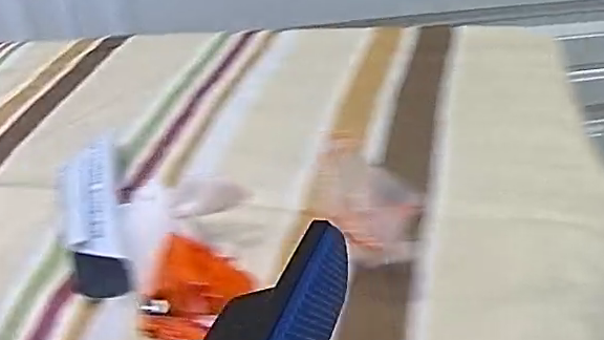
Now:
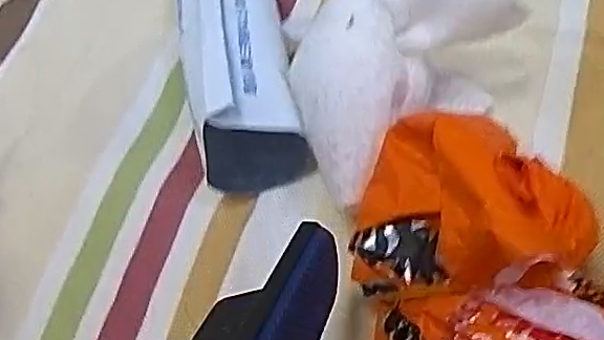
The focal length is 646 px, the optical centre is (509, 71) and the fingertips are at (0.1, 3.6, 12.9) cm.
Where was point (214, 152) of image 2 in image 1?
[82, 270]
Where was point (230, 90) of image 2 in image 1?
[85, 235]
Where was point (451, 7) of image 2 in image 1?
[201, 190]
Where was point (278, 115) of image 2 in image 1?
[113, 250]
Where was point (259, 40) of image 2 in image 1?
[107, 212]
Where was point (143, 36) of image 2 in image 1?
[39, 213]
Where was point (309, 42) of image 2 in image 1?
[134, 212]
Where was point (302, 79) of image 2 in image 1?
[128, 232]
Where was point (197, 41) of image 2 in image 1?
[70, 212]
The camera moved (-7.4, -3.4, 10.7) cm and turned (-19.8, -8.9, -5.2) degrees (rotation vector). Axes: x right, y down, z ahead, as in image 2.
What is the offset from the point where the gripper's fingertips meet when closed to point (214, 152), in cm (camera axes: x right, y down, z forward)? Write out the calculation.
Match in image 1: (82, 270)
Lens distortion: too large to triangulate
Depth by eye ~ 14.2 cm
Right of the camera ~ -7.0 cm
Down from the camera ~ 1.9 cm
Offset = (right, down, depth) - fingertips = (-7.0, 1.9, 14.2) - (0.1, 3.6, 12.9) = (-7.1, -1.7, 1.3) cm
Between the fingers? no
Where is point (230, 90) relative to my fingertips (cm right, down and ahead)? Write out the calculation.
Match in image 1: (85, 235)
Lens distortion: too large to triangulate
Depth by eye ~ 14.1 cm
Right of the camera ~ -6.5 cm
Down from the camera ~ 0.5 cm
Offset = (right, down, depth) - fingertips = (-6.5, 0.5, 14.1) - (0.1, 3.6, 12.9) = (-6.6, -3.1, 1.2) cm
Between the fingers? no
